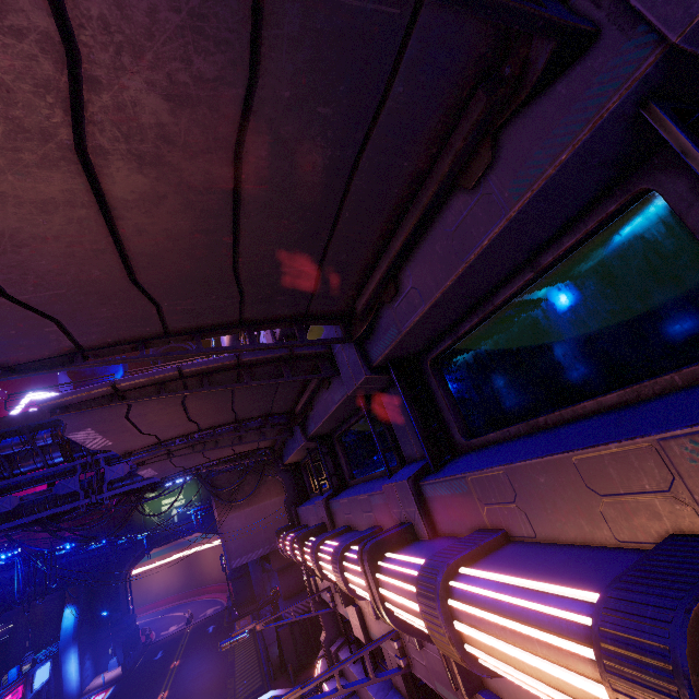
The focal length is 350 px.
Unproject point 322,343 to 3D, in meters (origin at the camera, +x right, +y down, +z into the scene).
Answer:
(-0.36, -0.08, 4.74)

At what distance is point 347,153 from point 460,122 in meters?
0.83

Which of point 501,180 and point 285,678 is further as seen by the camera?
point 285,678

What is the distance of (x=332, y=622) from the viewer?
1237 cm

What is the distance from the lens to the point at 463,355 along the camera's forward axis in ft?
14.4

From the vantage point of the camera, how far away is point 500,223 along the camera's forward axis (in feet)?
8.82

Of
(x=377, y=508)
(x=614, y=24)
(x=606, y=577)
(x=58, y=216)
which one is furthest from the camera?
(x=377, y=508)

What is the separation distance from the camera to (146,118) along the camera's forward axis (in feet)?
6.57

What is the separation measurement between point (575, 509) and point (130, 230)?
12.9 ft

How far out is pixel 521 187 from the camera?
2477 mm

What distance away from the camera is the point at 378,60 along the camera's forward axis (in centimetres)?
210

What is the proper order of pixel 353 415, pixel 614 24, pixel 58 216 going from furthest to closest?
1. pixel 353 415
2. pixel 58 216
3. pixel 614 24

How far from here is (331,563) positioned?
5.89 metres

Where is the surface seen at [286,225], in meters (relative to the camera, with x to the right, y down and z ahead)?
(-0.56, -1.11, 3.12)

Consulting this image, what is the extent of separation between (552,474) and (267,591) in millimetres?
55055

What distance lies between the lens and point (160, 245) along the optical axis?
2.87m

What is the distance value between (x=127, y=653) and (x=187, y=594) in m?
33.4

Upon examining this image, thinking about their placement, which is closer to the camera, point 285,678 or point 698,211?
point 698,211

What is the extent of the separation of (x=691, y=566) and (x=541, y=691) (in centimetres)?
128

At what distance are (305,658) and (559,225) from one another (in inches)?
1216

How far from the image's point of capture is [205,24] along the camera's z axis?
1720mm

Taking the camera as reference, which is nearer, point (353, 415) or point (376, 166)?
point (376, 166)

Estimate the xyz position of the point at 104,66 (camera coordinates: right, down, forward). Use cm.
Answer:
(-122, -141, 174)
